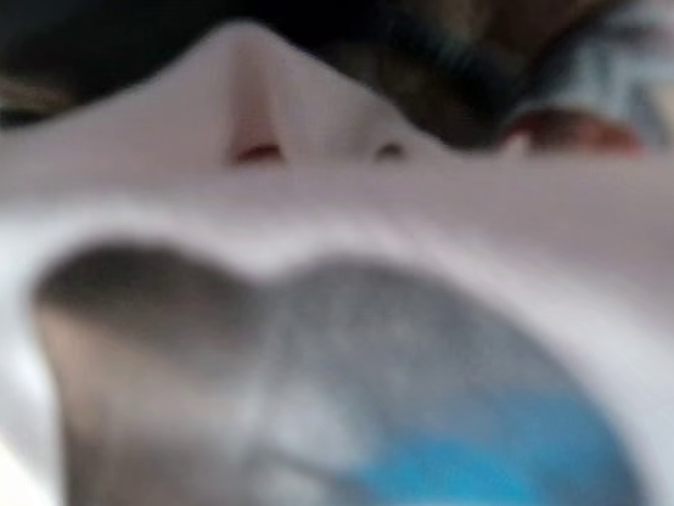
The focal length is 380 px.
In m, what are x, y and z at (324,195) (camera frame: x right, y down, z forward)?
(-0.002, -0.011, 0.071)

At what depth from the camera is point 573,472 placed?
63mm

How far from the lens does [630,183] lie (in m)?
0.08

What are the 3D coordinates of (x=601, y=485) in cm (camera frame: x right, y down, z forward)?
(4.2, 3.7, 6.2)

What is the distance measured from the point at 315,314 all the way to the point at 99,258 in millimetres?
40

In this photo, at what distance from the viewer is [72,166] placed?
71 millimetres

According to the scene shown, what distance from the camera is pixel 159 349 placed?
2.57 inches

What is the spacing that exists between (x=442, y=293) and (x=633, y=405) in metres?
0.04

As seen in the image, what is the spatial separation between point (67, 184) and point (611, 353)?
10.0 cm

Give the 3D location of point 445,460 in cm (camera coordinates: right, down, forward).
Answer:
(1.7, 3.3, 6.2)

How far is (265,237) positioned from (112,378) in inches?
1.42

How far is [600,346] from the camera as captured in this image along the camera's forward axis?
2.68 inches

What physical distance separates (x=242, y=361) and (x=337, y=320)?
0.71 inches

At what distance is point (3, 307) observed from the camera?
0.07 meters

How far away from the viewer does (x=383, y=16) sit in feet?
0.49

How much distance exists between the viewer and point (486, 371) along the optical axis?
0.07m

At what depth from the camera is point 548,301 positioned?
0.07 meters

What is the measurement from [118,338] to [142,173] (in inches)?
1.23
